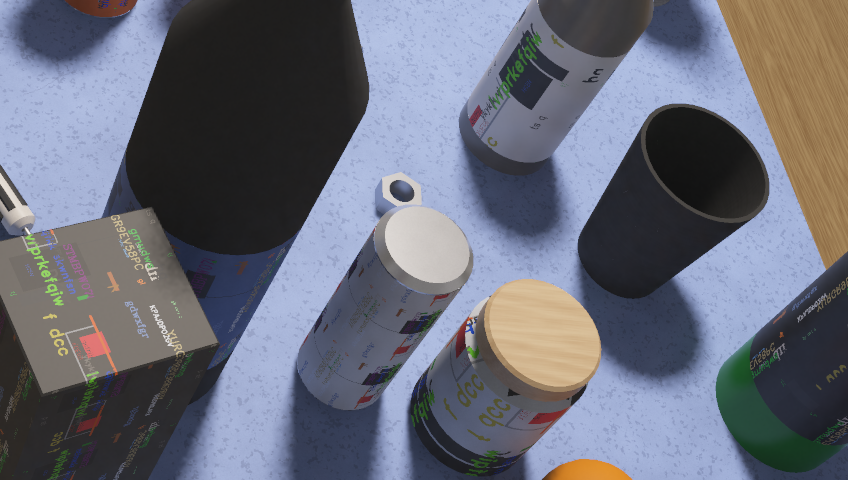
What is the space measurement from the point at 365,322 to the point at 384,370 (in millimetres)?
43

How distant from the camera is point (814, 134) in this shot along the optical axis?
2.46 meters

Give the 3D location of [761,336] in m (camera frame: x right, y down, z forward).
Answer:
(0.207, 0.059, 0.864)

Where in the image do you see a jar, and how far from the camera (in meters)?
(505,377), 0.714 meters

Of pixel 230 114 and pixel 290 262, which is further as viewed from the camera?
pixel 290 262

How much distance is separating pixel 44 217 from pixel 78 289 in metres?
0.25

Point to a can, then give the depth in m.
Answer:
(384,306), 0.698 m

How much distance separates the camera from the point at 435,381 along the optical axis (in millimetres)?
764

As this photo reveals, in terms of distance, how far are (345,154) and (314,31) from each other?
1.138 ft

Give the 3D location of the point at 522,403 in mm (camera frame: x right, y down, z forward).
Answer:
(51, 84, 722)

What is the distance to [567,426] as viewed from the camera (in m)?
0.83

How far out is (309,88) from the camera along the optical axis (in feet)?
1.82

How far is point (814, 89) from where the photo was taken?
2.53m

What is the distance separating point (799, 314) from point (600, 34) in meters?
0.20

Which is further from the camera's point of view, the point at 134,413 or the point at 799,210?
the point at 799,210

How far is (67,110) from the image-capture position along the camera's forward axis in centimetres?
82.5

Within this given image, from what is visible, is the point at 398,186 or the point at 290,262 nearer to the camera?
the point at 290,262

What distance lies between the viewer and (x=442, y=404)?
2.485ft

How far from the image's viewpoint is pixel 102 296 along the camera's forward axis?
0.54m
